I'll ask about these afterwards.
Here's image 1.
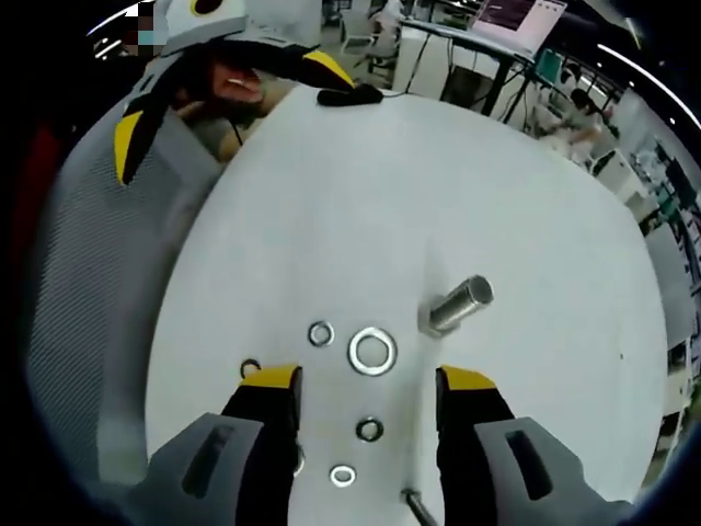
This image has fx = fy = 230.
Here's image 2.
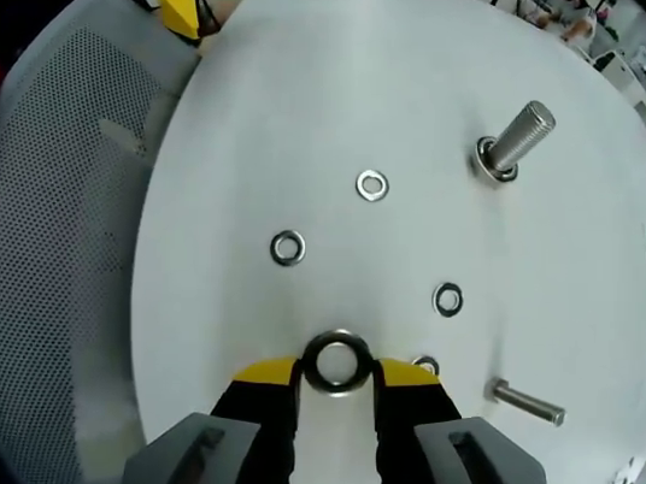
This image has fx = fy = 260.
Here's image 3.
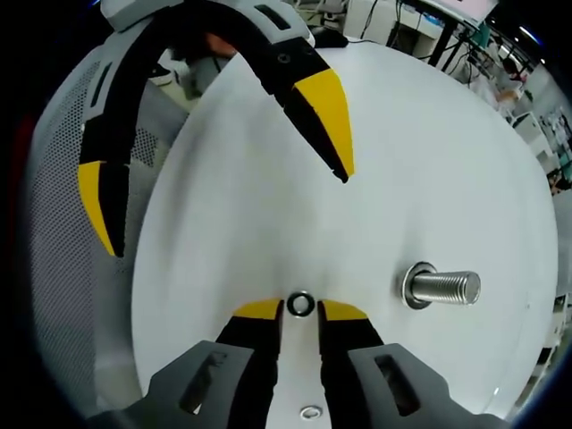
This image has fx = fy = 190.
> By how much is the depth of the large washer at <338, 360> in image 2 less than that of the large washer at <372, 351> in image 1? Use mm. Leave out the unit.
37
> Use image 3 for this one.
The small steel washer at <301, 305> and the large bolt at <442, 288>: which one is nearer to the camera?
large bolt
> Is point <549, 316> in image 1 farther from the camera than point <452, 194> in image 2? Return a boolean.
true
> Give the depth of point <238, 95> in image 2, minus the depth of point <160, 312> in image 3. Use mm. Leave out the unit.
49
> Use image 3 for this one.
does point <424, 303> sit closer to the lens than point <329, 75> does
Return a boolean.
false
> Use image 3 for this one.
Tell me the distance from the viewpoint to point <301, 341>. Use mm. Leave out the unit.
113
